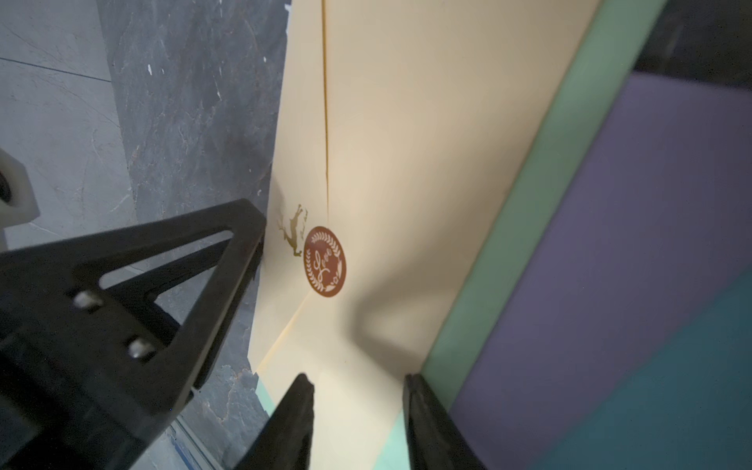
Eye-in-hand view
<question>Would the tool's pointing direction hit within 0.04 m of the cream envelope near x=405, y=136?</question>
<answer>no</answer>
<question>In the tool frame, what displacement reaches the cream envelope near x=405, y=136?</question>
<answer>right 0.014 m, up 0.076 m and forward 0.031 m</answer>
